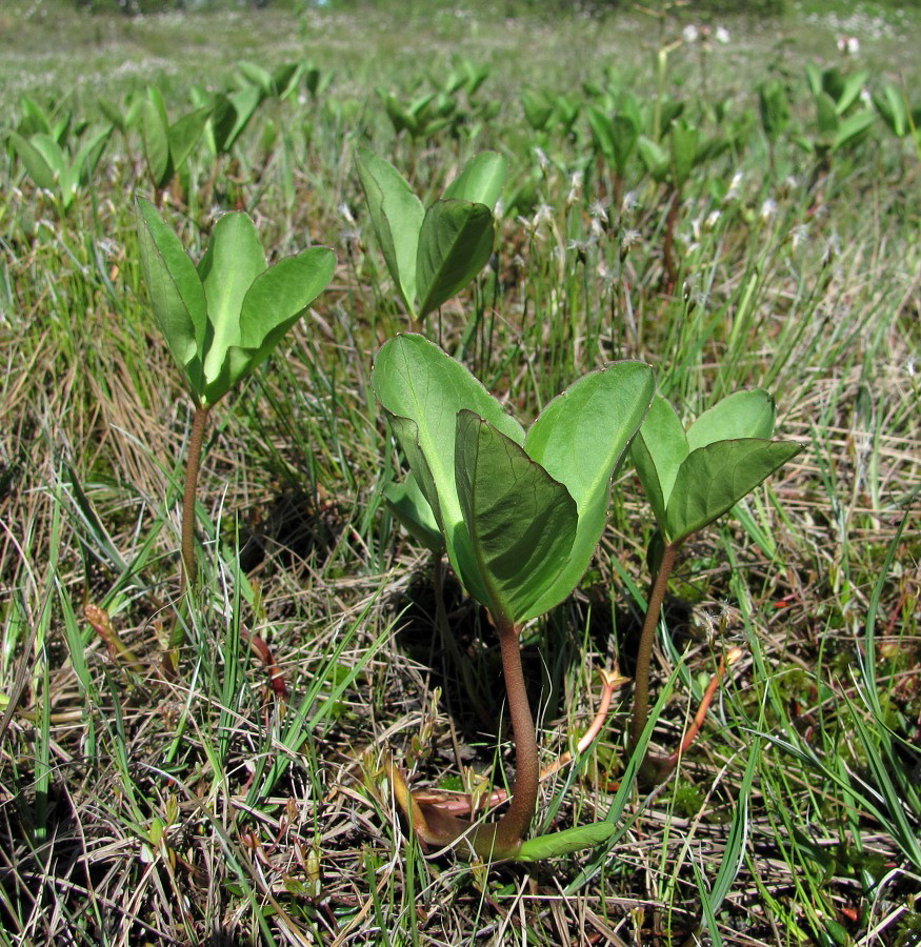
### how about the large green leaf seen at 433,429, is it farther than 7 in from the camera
yes

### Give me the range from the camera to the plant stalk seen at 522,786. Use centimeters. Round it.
39 cm

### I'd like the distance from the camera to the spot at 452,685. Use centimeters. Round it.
49 cm

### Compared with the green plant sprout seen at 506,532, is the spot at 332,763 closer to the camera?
no

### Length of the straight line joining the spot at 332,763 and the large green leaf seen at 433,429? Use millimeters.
135 mm

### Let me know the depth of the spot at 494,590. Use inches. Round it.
14 in

